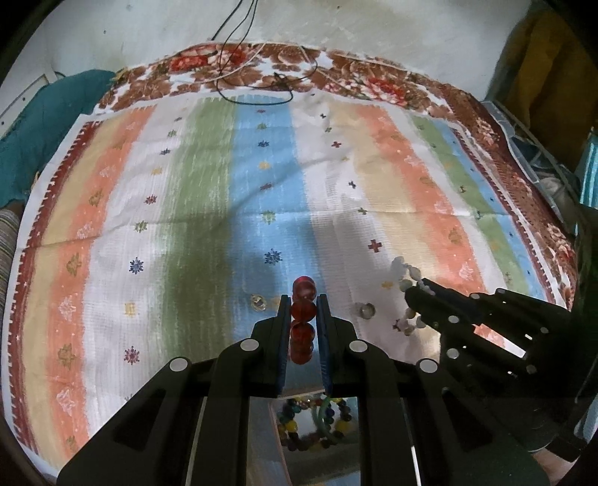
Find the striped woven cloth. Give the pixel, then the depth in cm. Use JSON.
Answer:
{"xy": [209, 179], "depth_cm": 33.2}

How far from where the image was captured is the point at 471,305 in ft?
0.390

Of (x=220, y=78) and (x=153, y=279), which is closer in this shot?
(x=153, y=279)

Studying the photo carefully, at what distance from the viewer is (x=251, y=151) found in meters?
0.377

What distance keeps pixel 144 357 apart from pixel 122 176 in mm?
314

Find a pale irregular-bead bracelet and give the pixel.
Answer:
(406, 284)

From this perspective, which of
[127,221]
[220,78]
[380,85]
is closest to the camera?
[127,221]

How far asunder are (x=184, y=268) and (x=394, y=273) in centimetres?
27.8

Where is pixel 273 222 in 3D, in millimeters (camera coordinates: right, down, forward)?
(-41, -32, 311)

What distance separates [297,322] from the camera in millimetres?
126

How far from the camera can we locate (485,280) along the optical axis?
0.330 m

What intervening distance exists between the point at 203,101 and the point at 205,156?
23.0cm

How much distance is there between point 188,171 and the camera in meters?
0.333

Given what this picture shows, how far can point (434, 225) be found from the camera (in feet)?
1.188

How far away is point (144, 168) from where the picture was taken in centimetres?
32.2

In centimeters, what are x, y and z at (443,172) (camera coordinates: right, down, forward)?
(34.6, -18.1, 46.8)

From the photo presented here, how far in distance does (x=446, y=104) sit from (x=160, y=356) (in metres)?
1.128

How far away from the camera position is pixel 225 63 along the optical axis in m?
0.540
